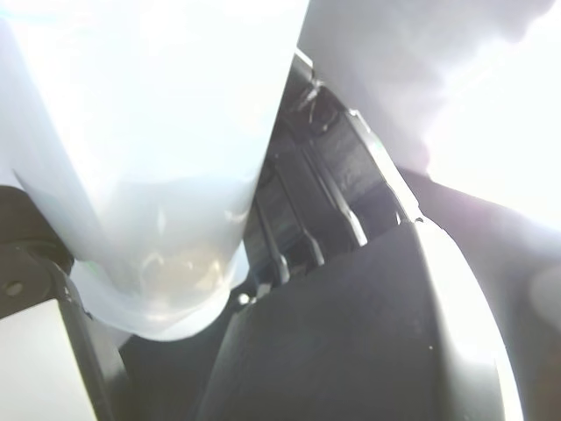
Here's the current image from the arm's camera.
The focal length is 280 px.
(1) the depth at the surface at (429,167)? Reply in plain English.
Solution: Around 16.8 in.
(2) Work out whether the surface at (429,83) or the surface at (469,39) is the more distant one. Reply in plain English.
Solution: The more distant is the surface at (429,83).
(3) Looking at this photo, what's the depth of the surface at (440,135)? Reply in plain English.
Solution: Roughly 15.4 in from the viewpoint.
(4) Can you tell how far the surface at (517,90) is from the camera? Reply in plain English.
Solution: The camera is 12.9 in from the surface at (517,90).
